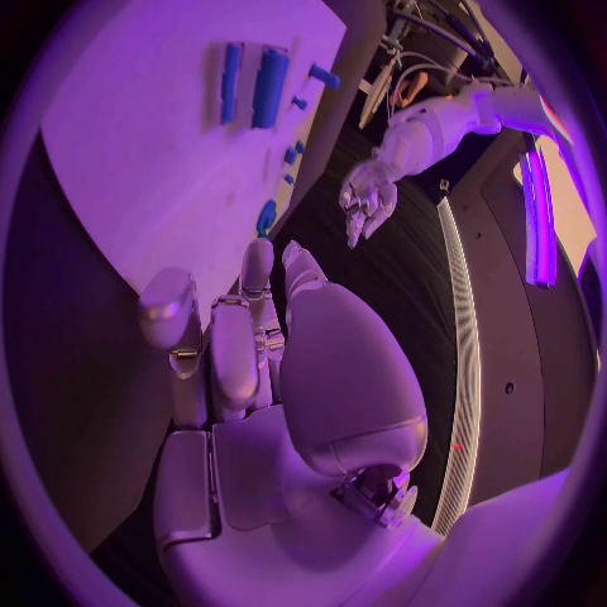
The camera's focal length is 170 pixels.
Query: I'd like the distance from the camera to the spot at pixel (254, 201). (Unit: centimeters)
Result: ~26.1 cm
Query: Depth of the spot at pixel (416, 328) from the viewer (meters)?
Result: ~1.161 m
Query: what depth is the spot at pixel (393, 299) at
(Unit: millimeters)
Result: ~1133 mm
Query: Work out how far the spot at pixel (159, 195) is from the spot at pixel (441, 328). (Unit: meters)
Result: ~1.974 m
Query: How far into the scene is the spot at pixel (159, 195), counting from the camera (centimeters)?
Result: ~9.3 cm
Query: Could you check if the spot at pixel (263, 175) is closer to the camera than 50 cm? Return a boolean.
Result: True
